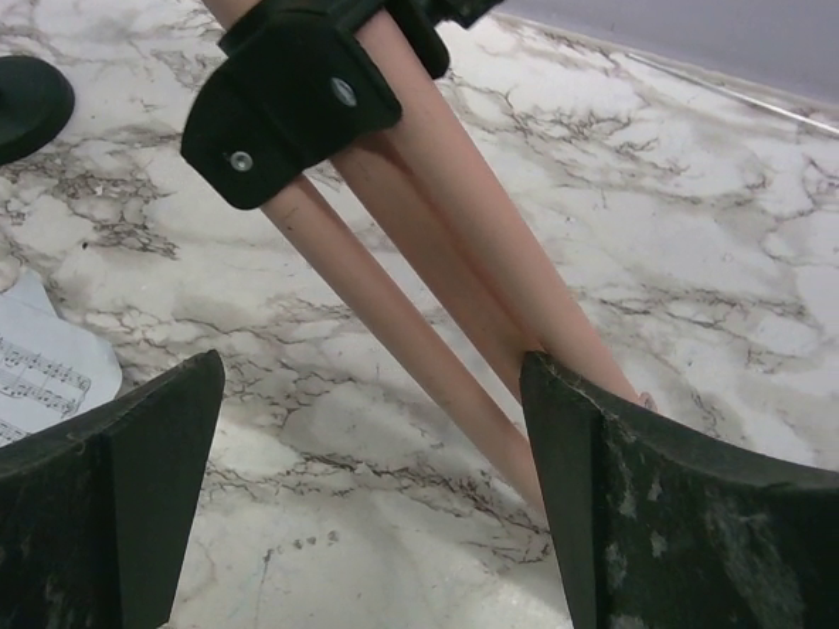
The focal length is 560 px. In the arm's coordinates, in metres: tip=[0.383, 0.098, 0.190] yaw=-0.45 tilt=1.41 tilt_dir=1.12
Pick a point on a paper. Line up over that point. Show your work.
Paper: at (14, 370)
Where the gripper would land: (385, 494)
Gap right in the image ~ -0.225 m
Gap up in the image ~ 0.072 m
Image right, in the arm's axes = (cos(yaw), sin(yaw)) = (cos(-0.45), sin(-0.45)) = (0.900, -0.435)
Image up, in the arm's axes = (-sin(yaw), cos(yaw)) = (0.435, 0.900)
Move = gap right * image right + gap up * image up = -0.225 * (0.900, -0.435) + 0.072 * (0.435, 0.900) = (-0.171, 0.163) m
Target = tip + move = (0.383, 0.098) + (-0.171, 0.163) = (0.212, 0.261) m
Distance to move = sqrt((-0.171)**2 + 0.163**2) = 0.236 m
Already lined up (within 0.02 m)? 0.236 >= 0.02, so no
